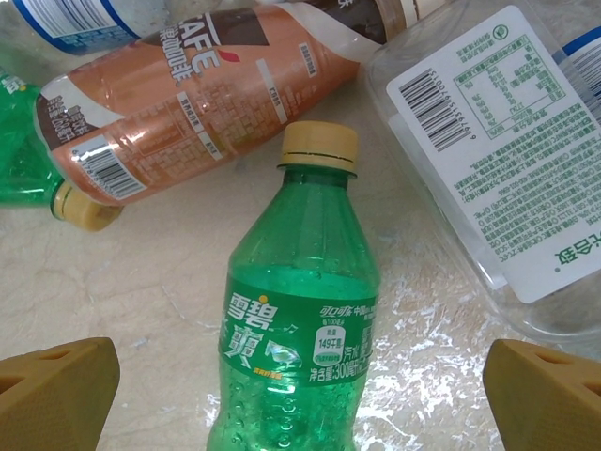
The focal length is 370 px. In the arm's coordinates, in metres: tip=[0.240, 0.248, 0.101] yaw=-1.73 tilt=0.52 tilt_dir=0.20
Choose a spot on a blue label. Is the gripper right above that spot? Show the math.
Blue label: pixel (80, 27)
Where the gripper would land: (319, 325)
Gap right in the picture ≈ -0.104 m
Gap up in the picture ≈ 0.119 m
Picture right, in the arm's axes = (cos(yaw), sin(yaw)) = (cos(-1.73), sin(-1.73)) = (-0.159, -0.987)
Picture up, in the arm's axes = (-sin(yaw), cos(yaw)) = (0.987, -0.159)
Move = gap right × picture right + gap up × picture up = -0.104 × (-0.159, -0.987) + 0.119 × (0.987, -0.159) = (0.134, 0.084) m
Goal = tip + move = (0.240, 0.248) + (0.134, 0.084) = (0.374, 0.332) m
Distance to move = √(0.134² + 0.084²) = 0.158 m
Lined up (within 0.02 m)? 0.158 ≥ 0.02, so no
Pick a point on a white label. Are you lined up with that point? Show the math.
White label: pixel (500, 121)
Where the gripper would land: (319, 325)
Gap right in the picture ≈ 0.062 m
Gap up in the picture ≈ 0.070 m
Picture right, in the arm's axes = (cos(yaw), sin(yaw)) = (cos(-1.73), sin(-1.73)) = (-0.159, -0.987)
Picture up, in the arm's axes = (-sin(yaw), cos(yaw)) = (0.987, -0.159)
Move = gap right × picture right + gap up × picture up = 0.062 × (-0.159, -0.987) + 0.070 × (0.987, -0.159) = (0.059, -0.072) m
Goal = tip + move = (0.240, 0.248) + (0.059, -0.072) = (0.299, 0.176) m
Distance to move = √(0.059² + (-0.072)²) = 0.093 m
Lined up (within 0.02 m)? 0.093 ≥ 0.02, so no
